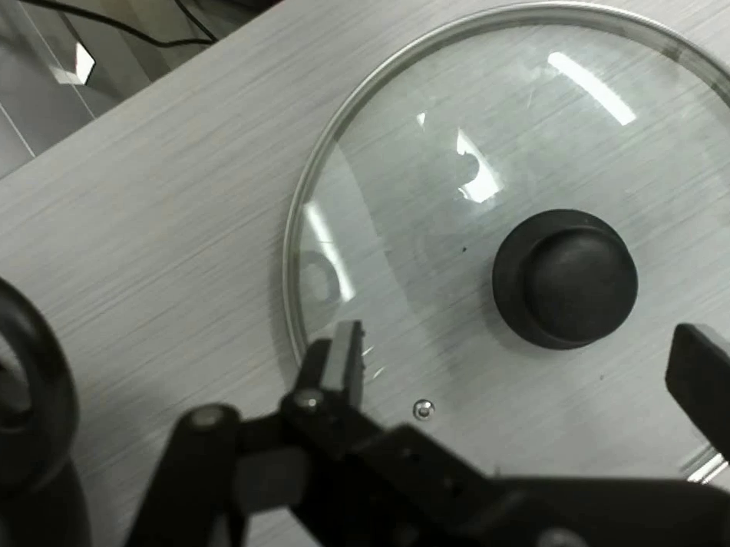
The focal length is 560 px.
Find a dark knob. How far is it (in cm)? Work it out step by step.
Pixel: (565, 277)
Edge pixels: (499, 309), (626, 249)
Apparent size = √((626 − 499)² + (309 − 249)²) = 140 px
Actual size ≈ 6.1 cm
Distance = focal length × actual size / apparent size = 560 × 6.1 / 140 = 24.4 cm
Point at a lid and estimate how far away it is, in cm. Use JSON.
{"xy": [551, 208], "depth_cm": 28.0}
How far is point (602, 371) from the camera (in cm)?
28.5
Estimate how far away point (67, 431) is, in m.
0.17
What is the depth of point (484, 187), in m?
0.28
